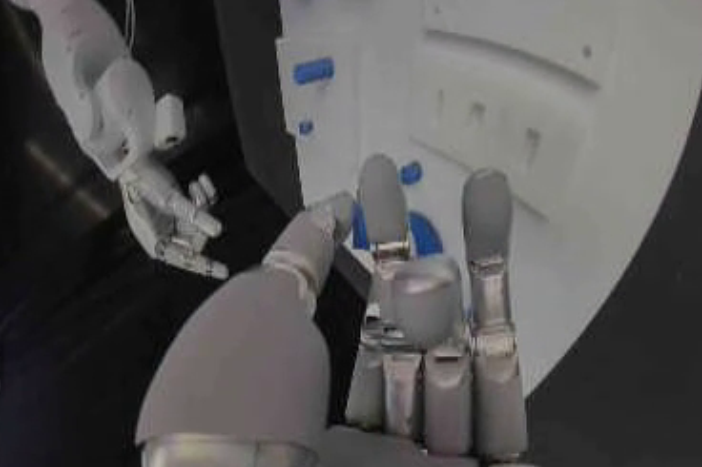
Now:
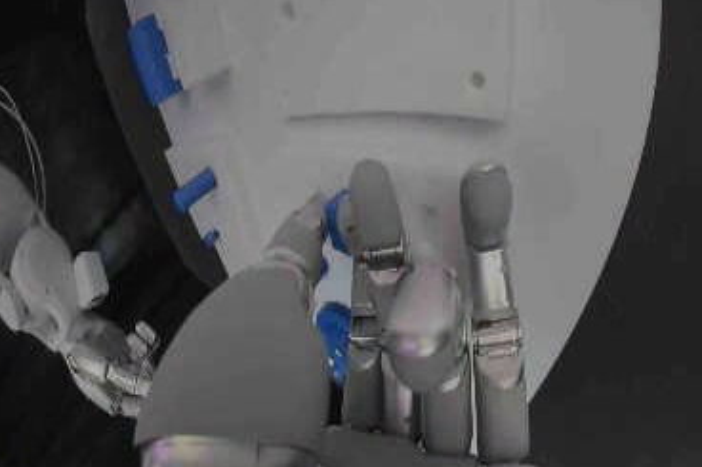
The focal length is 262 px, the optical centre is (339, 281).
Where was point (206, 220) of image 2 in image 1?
[300, 112]
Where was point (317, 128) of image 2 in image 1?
[454, 48]
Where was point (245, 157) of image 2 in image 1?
[372, 56]
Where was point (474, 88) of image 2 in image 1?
[583, 56]
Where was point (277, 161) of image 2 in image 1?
[406, 65]
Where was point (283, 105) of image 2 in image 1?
[428, 20]
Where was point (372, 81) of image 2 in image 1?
[512, 26]
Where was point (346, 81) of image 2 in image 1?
[490, 18]
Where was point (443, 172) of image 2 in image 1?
[549, 112]
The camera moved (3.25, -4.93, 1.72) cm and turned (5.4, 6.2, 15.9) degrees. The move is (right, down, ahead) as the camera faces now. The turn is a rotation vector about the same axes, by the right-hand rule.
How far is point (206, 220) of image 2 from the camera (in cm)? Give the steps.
Match in image 1: (300, 112)
Lens distortion: too large to triangulate
Depth ≈ 23.0 cm
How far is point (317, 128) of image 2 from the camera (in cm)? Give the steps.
Match in image 1: (454, 48)
Lens distortion: too large to triangulate
Depth ≈ 11.7 cm
